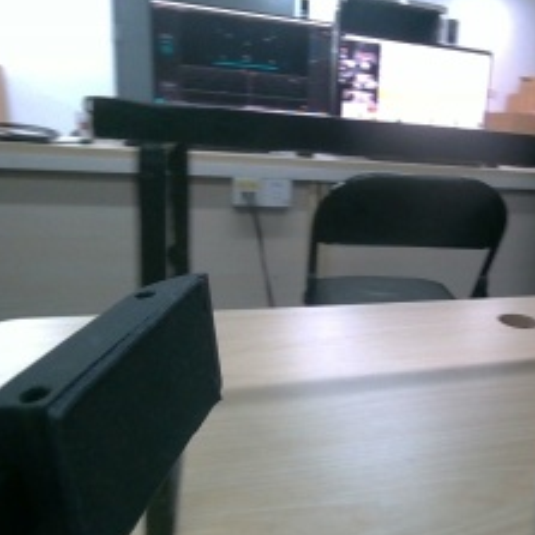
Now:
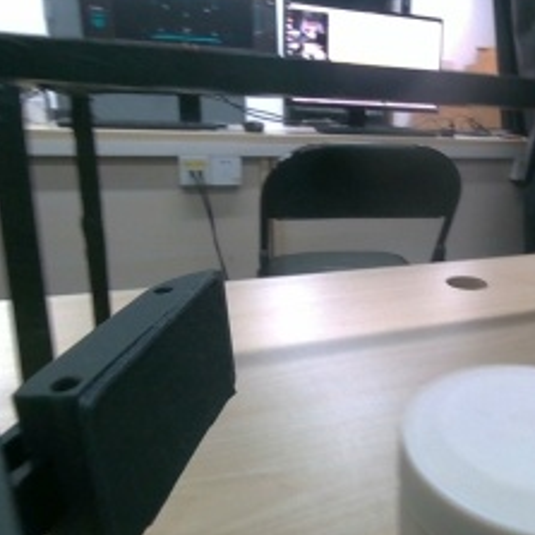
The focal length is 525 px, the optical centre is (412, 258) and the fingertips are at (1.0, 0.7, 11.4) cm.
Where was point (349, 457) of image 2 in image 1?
[384, 499]
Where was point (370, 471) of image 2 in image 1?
[410, 514]
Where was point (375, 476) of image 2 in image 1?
[415, 519]
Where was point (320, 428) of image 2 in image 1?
[359, 466]
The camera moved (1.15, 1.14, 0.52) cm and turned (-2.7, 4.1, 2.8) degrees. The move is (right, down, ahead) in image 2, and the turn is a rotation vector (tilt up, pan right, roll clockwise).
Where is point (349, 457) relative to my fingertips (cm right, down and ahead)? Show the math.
Match in image 1: (384, 499)
Lens distortion: small
With the camera's turn undone = (384, 499) rotated by (2.7, -4.1, -2.8) degrees = (358, 473)
Parallax in y = 473 - 457 = 16 px
Pixels from centre = 473 - 258 = 215 px
Depth = (focal length × move down - pixels from centre × move ahead) / parallax = (525 × 1.14 - 215 × 0.52) / 16 = (598.5 - 111.8) / 16 = 486.7 / 16 = 30.4 cm
Right of the camera = (x - centre x) × depth / focal length = (349 - 412) × 30.4 / 525 = -3.6 cm
Down from the camera = (y - centre y) × depth / focal length = (457 - 258) × 30.4 / 525 = 11.5 cm
Offset = (right, down, depth) - fingertips = (-3.6, 11.5, 30.4) - (1.0, 0.7, 11.4) = (-4.6, 10.8, 19.0) cm
Between the fingers? no
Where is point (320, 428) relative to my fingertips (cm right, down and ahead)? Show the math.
Match in image 1: (359, 466)
Lens distortion: small
With the camera's turn undone = (359, 466) rotated by (2.7, -4.1, -2.8) degrees = (332, 443)
Parallax in y = 443 - 428 = 15 px
Pixels from centre = 443 - 258 = 185 px
Depth = (focal length × move down - pixels from centre × move ahead) / parallax = (525 × 1.14 - 185 × 0.52) / 15 = (598.5 - 96.2) / 15 = 502.3 / 15 = 33.5 cm
Right of the camera = (x - centre x) × depth / focal length = (320 - 412) × 33.5 / 525 = -5.9 cm
Down from the camera = (y - centre y) × depth / focal length = (428 - 258) × 33.5 / 525 = 10.8 cm
Offset = (right, down, depth) - fingertips = (-5.9, 10.8, 33.5) - (1.0, 0.7, 11.4) = (-6.9, 10.1, 22.1) cm
Between the fingers? no
